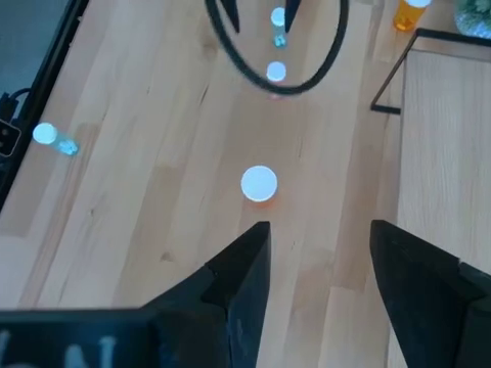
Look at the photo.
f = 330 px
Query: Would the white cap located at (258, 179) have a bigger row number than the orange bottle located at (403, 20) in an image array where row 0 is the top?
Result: yes
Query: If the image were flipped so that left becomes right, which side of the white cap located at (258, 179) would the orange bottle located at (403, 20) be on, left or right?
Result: left
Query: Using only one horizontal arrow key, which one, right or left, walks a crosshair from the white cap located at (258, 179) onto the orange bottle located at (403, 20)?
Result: right
